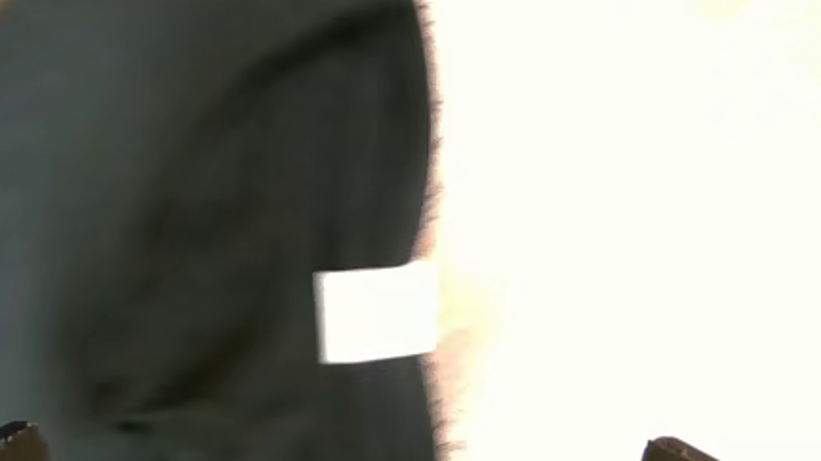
Tell me how wide the white label is. Answer in inches.
Answer:
~1.6 inches.
What depth does the camera see the white label at in inches?
Answer:
~8.2 inches.
